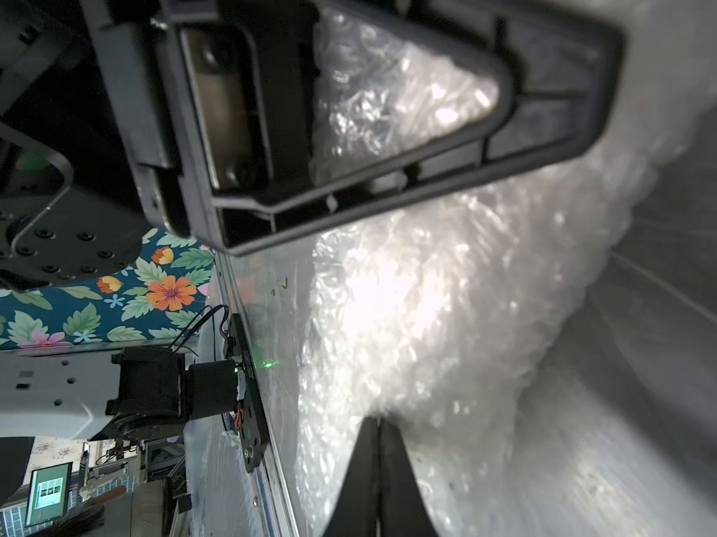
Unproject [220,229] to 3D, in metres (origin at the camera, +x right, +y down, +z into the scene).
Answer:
(-0.032, -0.009, 0.072)

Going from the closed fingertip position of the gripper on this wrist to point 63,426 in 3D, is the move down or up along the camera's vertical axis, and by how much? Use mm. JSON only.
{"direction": "down", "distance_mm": 87}

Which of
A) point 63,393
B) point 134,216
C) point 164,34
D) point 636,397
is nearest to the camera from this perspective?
point 164,34

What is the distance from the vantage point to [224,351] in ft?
1.603

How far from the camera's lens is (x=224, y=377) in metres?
0.410

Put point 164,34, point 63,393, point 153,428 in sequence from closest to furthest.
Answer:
point 164,34 → point 63,393 → point 153,428

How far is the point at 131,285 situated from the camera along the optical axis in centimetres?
66.8

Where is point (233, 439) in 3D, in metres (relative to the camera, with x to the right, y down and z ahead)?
(-0.188, 0.241, 0.467)

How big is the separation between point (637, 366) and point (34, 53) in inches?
8.76

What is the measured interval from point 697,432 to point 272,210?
13.2 centimetres

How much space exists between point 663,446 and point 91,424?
41.9cm

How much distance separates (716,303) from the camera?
0.082 m

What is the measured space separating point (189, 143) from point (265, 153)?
1.6cm

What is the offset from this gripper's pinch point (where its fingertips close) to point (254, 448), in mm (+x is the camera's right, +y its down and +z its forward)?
(-127, 151, 271)

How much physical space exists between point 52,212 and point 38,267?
0.036 m

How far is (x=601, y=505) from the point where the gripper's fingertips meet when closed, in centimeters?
8.5

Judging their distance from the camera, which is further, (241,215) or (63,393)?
(63,393)

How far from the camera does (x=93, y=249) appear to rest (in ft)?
0.501

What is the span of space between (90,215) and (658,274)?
22.3 centimetres

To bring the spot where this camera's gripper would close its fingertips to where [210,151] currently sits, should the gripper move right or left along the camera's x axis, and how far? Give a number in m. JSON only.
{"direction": "left", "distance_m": 0.035}

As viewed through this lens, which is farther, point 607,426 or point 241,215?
point 607,426

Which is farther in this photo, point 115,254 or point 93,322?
point 93,322

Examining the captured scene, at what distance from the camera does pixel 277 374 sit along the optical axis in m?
0.350

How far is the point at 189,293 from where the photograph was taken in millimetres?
734

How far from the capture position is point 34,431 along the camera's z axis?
28.0 cm

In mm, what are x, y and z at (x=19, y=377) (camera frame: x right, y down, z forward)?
(-292, 88, 272)

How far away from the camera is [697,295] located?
0.085m
